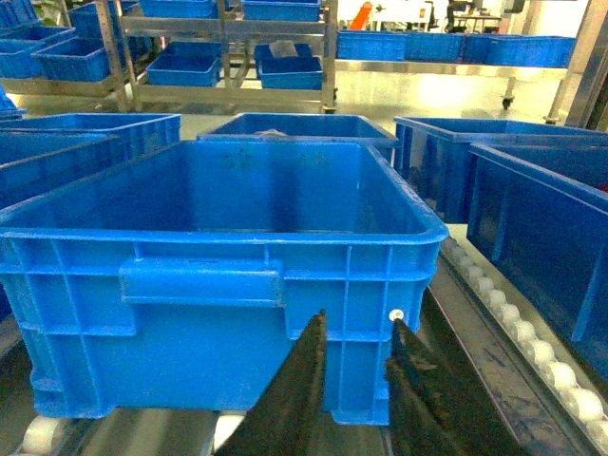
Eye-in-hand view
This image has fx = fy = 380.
Query: From where the camera stands, is pixel column 540, row 288 or pixel column 586, row 370 closer? Tell me briefly.
Result: pixel column 586, row 370
Query: From where the camera stands, is pixel column 592, row 192 or pixel column 323, row 164 closer? Tell me briefly.
Result: pixel column 592, row 192
Query: From where the camera stands, is pixel column 30, row 222 or pixel column 456, row 295 closer? Tell me briefly.
Result: pixel column 30, row 222
Query: depth of pixel column 467, row 330
Give it in meters. Tell me briefly.
Result: Around 0.39 m.
Query: What's the as-the-crow-flies distance from pixel column 323, row 164 to pixel column 456, row 295? Give it in meters. Tell me briefly.
Result: About 0.30 m.
Query: What distance is there between pixel column 30, row 222 and pixel column 592, row 192? Give it in meters. Answer in a sentence.
Result: It's about 0.50 m.
